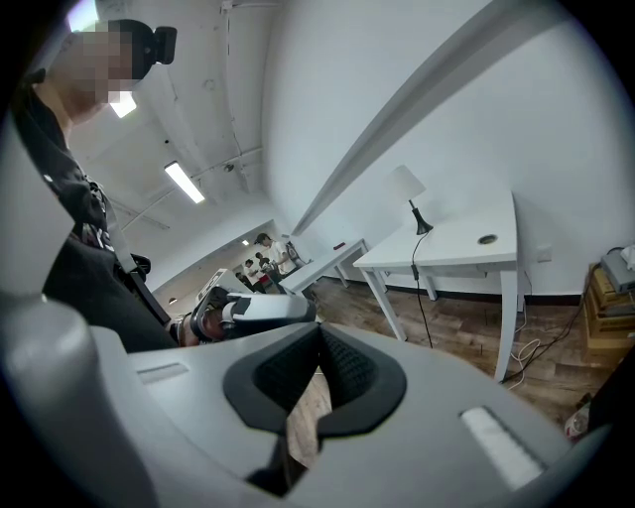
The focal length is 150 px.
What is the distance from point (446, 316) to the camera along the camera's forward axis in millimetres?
875

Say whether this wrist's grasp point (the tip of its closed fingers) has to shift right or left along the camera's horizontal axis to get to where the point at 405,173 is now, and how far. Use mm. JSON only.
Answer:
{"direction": "right", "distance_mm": 417}

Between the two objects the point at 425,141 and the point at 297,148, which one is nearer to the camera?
the point at 425,141

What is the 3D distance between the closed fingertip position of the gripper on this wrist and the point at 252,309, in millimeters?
65

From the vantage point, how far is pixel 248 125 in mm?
1823

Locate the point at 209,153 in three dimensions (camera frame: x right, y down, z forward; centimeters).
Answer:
(-191.4, -167.6, 196.1)

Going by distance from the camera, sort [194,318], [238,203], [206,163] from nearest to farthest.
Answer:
[194,318] < [206,163] < [238,203]

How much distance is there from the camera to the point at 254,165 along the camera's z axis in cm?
282.0

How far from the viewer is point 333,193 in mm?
1704

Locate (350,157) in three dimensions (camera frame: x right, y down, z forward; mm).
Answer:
(253, -782, 1127)

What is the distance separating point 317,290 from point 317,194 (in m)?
2.182

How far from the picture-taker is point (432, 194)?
80.0 centimetres

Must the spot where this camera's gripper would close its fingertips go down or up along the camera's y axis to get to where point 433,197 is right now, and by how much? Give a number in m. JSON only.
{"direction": "up", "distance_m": 0.391}

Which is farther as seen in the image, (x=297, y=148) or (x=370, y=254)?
(x=297, y=148)

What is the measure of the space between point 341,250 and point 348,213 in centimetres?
43.6

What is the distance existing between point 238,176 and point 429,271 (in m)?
3.859

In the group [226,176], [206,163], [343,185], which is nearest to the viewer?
[343,185]

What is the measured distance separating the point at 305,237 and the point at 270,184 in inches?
56.95

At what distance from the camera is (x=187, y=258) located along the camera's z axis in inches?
119.06

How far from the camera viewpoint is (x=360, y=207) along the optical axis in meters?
1.459

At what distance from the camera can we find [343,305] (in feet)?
6.696

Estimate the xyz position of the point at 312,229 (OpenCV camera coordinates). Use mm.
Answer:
(-162, -389, 2804)

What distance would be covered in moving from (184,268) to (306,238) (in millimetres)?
3209

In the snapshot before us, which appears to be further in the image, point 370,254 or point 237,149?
point 237,149

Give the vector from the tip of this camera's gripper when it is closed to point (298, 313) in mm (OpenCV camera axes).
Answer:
(-12, 1, 16)

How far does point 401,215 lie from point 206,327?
1.293 meters

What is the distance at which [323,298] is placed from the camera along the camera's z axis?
8.765 feet
